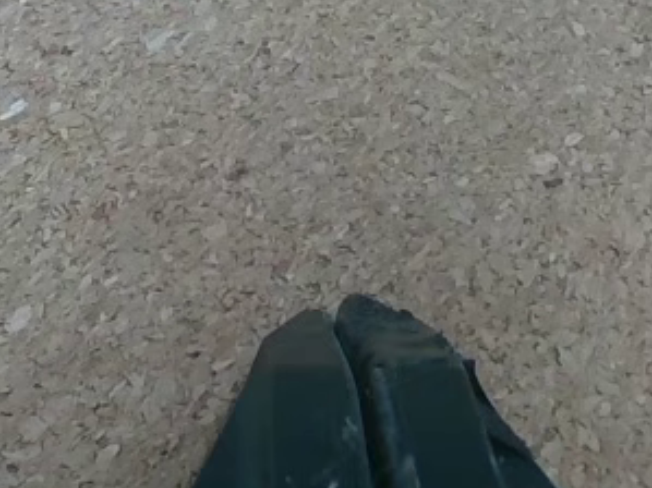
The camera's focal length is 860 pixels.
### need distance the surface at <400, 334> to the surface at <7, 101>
0.072 metres

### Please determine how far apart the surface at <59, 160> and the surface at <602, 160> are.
0.077 metres

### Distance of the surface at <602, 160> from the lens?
0.127 metres

